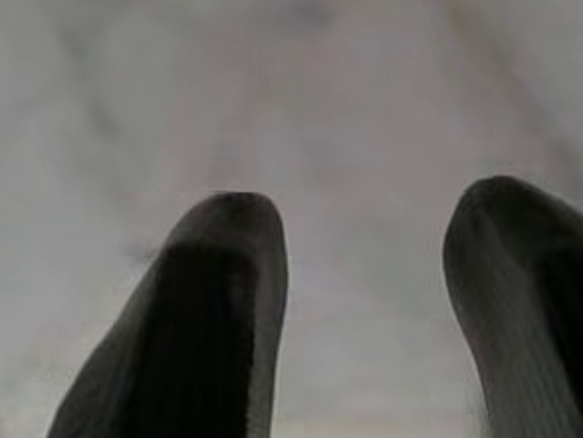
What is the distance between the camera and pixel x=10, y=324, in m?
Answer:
Approximately 0.802 metres.
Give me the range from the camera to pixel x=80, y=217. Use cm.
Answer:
79.9 centimetres.
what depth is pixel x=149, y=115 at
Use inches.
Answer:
Pixel x=149, y=115 sits about 31.2 inches away.
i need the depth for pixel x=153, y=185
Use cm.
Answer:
Roughly 78.8 centimetres from the viewpoint.
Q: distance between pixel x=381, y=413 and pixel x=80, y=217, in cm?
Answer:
roughly 34.6 centimetres
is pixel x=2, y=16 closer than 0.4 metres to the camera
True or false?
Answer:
False.
